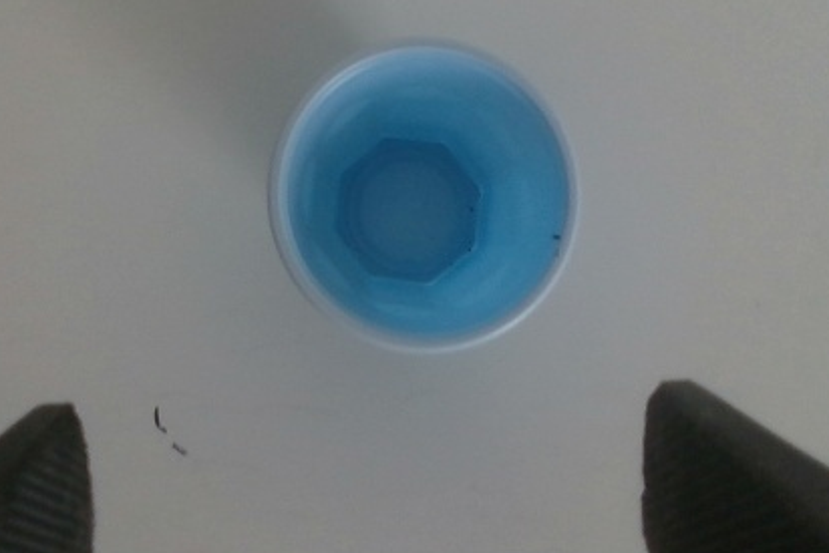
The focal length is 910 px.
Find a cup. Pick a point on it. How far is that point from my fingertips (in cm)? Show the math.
Where the fingertips would meet: pixel (382, 452), depth ≈ 11.9 cm
Cup: pixel (421, 186), depth ≈ 28.3 cm
Ahead = object depth − fingertip depth = 28.3 − 11.9 = 16.4 cm
Right of the fingertips ≈ 1.7 cm
Down from the fingertips ≈ -4.4 cm
Total distance = √(ahead² + right² + down²) = √(16.4² + 1.7² + (-4.4)²) = 17.1 cm
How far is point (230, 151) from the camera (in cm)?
28.6
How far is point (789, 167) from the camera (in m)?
0.28
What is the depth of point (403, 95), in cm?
24.1
